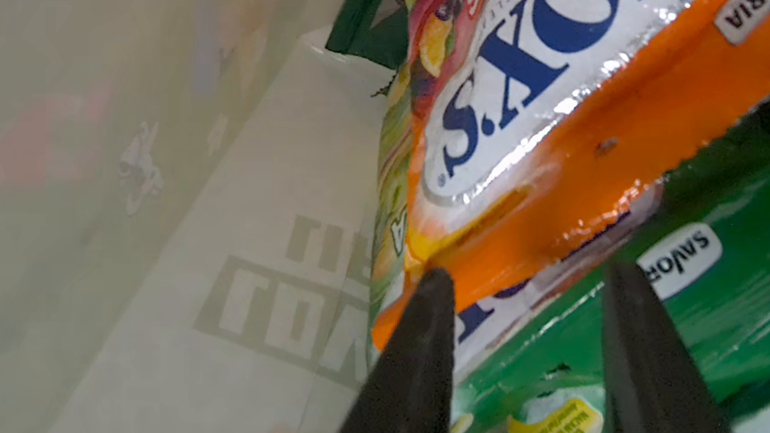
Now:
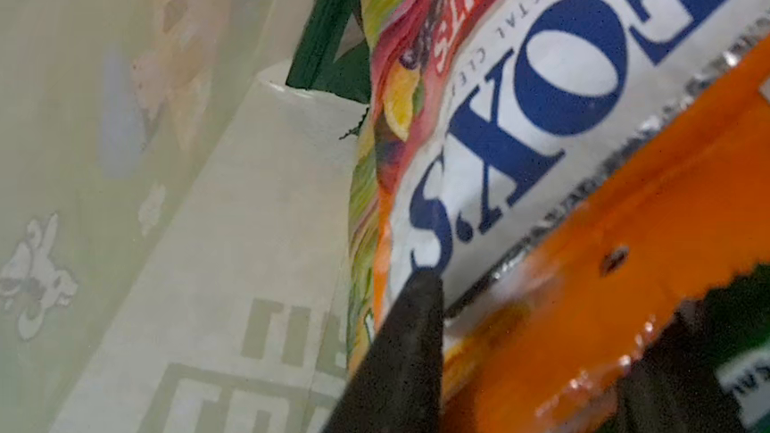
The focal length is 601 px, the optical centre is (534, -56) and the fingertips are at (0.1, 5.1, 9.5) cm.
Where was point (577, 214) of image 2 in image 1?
[576, 112]
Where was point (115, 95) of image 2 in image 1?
[204, 32]
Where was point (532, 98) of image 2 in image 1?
[545, 26]
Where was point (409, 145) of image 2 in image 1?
[442, 78]
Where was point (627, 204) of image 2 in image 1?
[615, 107]
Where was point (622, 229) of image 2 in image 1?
[610, 127]
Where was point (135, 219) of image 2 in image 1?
[205, 140]
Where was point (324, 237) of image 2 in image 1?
[354, 174]
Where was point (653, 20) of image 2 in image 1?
out of view
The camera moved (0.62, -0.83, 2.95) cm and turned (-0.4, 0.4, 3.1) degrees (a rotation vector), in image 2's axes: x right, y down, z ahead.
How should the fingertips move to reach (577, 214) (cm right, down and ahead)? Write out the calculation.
In image 1: (576, 112)
Lens distortion: small
Corrected for the turn = (576, 112) rotated by (0.4, -0.4, -3.1) degrees = (581, 105)
Parallax in y = 105 - 214 = -109 px
Pixels from centre = 105 - (-56) = 161 px
Depth = (focal length * move down - pixels from centre * move ahead) / parallax = (601 * (-0.83) - 161 * 2.95) / (-109) = (-498.83 - 474.95) / (-109) = -973.78 / (-109) = 8.9 cm
Right of the camera ≈ 0.7 cm
Down from the camera ≈ 3.7 cm
From the fingertips = (right, down, depth) - fingertips = (0.7, 3.7, 8.9) - (0.1, 5.1, 9.5) = (0.6, -1.4, -0.6) cm
Between the fingers? maybe
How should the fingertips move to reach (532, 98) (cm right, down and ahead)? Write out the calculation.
In image 1: (545, 26)
Lens distortion: small
Corrected for the turn = (545, 26) rotated by (0.4, -0.4, -3.1) degrees = (545, 21)
Parallax in y = 21 - 98 = -77 px
Pixels from centre = 21 - (-56) = 77 px
Depth = (focal length * move down - pixels from centre * move ahead) / parallax = (601 * (-0.83) - 77 * 2.95) / (-77) = (-498.83 - 227.15) / (-77) = -725.98 / (-77) = 9.4 cm
Right of the camera = (x - centre x) * depth / focal length = (532 - 534) * 9.4 / 601 = 0.0 cm
Down from the camera = (y - centre y) * depth / focal length = (98 - (-56)) * 9.4 / 601 = 2.4 cm
From the fingertips = (right, down, depth) - fingertips = (0.0, 2.4, 9.4) - (0.1, 5.1, 9.5) = (-0.1, -2.7, -0.1) cm
Between the fingers? no
